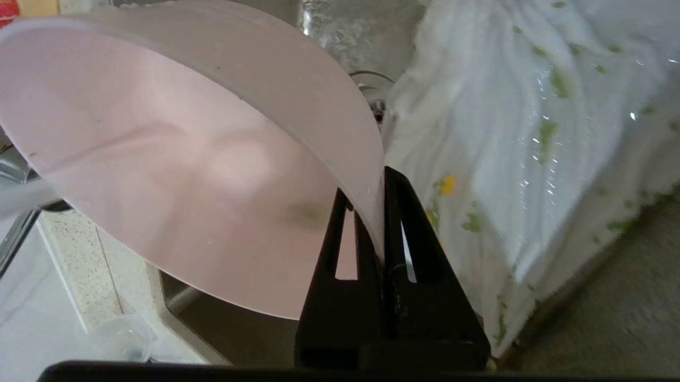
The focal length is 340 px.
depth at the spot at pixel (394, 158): 15.1in.
